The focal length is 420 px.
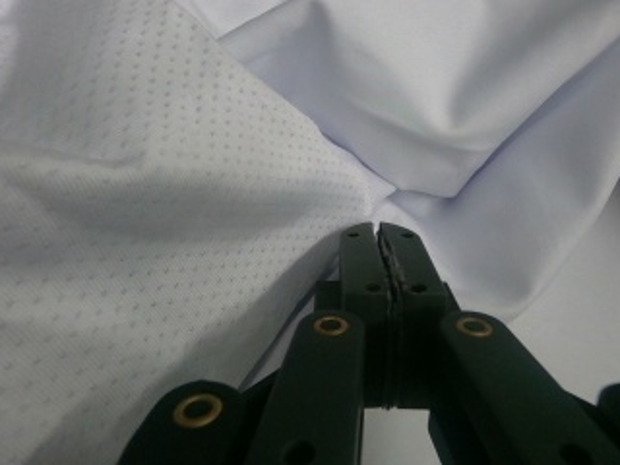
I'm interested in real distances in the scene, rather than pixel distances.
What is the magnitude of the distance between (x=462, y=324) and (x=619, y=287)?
0.15 m

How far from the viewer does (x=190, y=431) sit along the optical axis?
0.172 feet

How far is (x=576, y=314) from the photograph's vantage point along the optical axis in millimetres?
151

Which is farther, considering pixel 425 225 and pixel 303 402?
pixel 425 225

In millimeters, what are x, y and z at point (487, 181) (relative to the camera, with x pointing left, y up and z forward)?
(-68, 20, 157)

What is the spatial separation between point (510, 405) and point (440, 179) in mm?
120

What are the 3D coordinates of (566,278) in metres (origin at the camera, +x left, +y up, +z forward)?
(-0.101, -0.018, 0.157)

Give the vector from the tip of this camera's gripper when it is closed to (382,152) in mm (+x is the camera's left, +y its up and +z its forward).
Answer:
(-10, 38, 43)

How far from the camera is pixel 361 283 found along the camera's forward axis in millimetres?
82

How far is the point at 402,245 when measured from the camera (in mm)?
97

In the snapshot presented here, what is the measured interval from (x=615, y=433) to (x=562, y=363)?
9.8cm

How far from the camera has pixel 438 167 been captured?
6.19 inches

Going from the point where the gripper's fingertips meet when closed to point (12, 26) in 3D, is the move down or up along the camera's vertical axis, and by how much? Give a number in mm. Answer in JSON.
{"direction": "up", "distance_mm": 55}

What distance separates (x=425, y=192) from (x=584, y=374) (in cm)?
8.6

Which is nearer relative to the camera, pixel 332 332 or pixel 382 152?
pixel 332 332

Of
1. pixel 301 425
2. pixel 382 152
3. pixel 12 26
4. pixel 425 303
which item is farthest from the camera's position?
pixel 382 152

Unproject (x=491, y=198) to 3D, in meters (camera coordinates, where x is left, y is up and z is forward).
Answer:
(-0.069, 0.013, 0.155)

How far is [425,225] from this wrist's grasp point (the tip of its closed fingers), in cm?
6.1

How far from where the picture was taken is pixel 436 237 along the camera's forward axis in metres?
0.16

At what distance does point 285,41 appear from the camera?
13.5cm

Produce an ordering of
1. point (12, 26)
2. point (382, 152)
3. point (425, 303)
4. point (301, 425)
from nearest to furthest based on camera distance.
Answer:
point (301, 425), point (425, 303), point (12, 26), point (382, 152)

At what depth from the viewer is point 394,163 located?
15.9 cm

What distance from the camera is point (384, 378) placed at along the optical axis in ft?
0.26

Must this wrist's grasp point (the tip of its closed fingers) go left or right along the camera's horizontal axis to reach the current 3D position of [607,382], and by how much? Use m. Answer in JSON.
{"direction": "right", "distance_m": 0.090}

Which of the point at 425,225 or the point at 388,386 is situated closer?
the point at 388,386

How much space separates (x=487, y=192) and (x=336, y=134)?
0.203 ft

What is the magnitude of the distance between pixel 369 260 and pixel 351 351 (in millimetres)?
32
